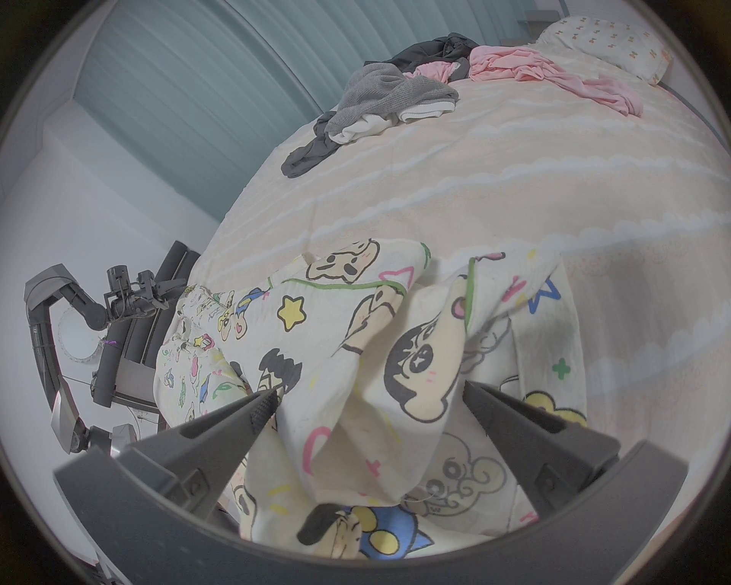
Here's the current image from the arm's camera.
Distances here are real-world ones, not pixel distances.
Please estimate how far point 460,267 lies from point 203,159. 222 centimeters
So how far away from us is point 203,159 in this picture? 124 centimeters
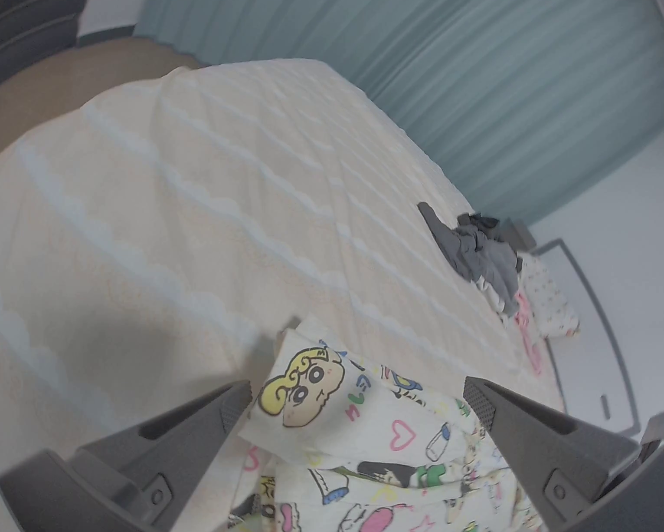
Please estimate how far point 181,171 lies from point 456,147. 160 centimeters
So how far away from us is point 206,385 in this picture? 11 centimeters
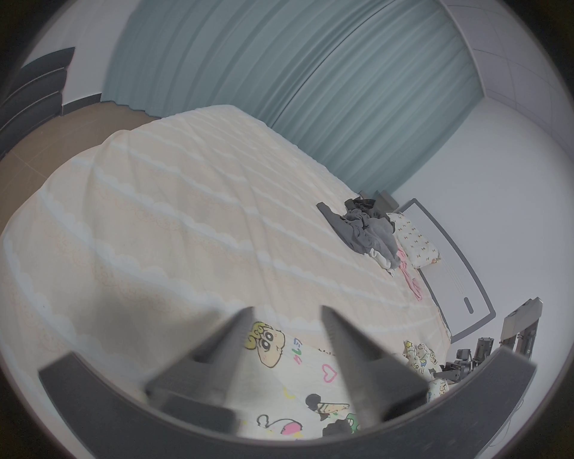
Please estimate how far point 243,129 lies from point 218,157. 36 centimeters
So how far away from us is point 360,153 in this picture? 139 centimeters
